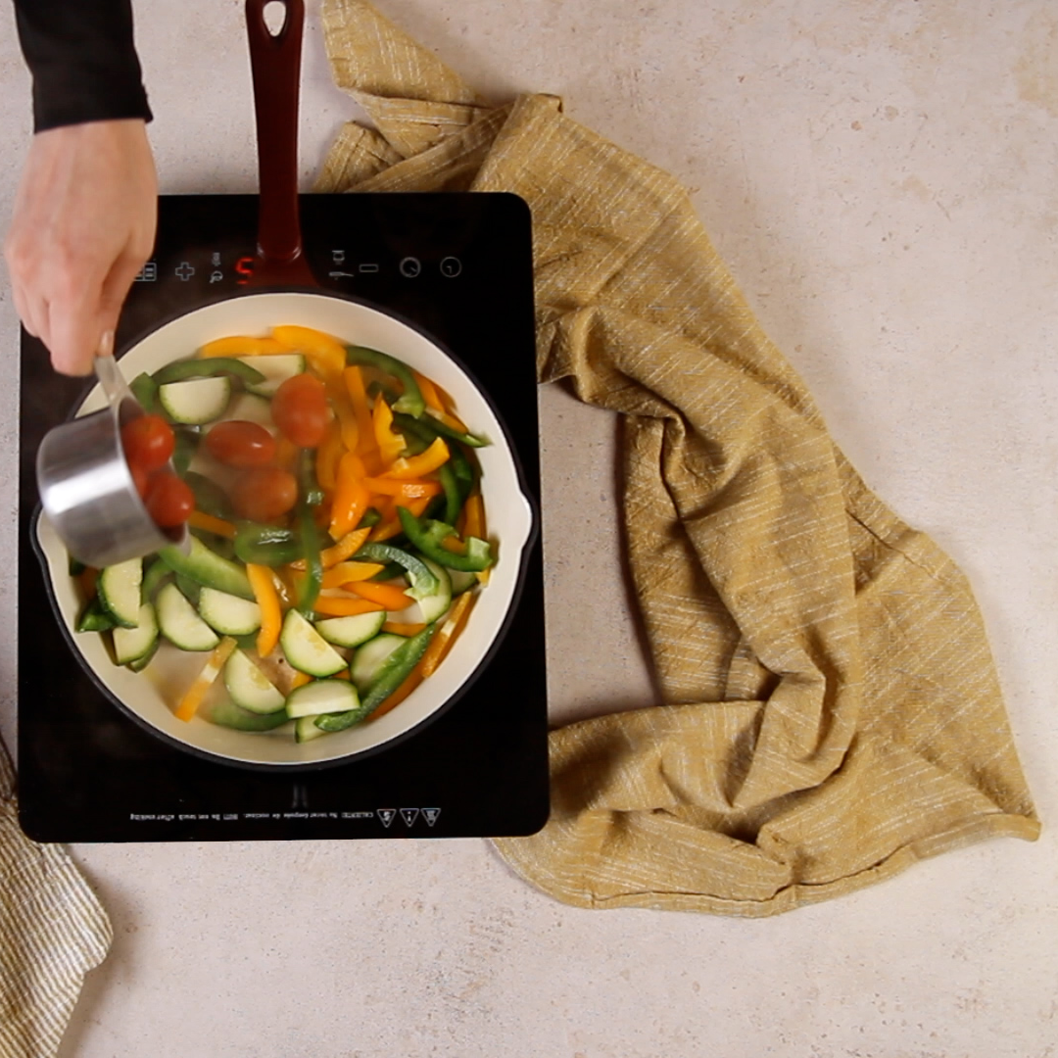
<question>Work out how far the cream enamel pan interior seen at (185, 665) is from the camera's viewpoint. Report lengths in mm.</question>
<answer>848 mm</answer>
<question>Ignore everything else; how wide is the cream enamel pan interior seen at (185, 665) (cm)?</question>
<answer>24.9 cm</answer>
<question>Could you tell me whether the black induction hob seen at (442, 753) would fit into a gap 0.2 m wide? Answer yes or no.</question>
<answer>no</answer>
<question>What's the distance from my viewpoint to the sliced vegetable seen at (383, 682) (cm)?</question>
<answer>83.2 cm</answer>
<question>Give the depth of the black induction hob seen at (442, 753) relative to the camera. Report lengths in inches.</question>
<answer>33.6 in</answer>
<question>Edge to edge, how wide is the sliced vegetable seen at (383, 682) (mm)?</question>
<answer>14 mm</answer>
